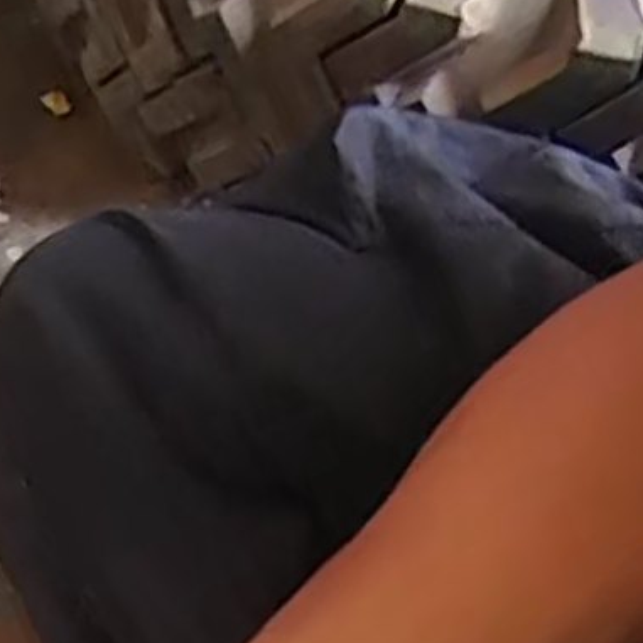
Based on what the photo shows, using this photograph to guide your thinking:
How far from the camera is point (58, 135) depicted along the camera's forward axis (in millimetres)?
740

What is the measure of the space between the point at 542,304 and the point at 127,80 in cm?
30.9

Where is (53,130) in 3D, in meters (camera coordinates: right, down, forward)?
(-0.166, -0.117, 0.744)

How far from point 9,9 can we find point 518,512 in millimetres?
600

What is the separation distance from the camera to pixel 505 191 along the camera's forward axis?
47.2 cm

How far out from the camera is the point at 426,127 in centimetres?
49.2

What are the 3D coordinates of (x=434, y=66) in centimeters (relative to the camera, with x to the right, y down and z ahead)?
(4.6, -10.6, 53.8)

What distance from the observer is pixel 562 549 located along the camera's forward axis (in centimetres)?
34.1

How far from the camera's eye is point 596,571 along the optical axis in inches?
13.47

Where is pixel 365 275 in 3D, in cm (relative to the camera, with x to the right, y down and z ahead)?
(1.5, -1.5, 43.5)

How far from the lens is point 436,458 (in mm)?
369

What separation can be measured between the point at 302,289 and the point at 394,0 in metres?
0.16

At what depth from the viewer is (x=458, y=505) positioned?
1.151 ft

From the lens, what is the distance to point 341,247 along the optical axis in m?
0.44

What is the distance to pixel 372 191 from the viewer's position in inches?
17.54
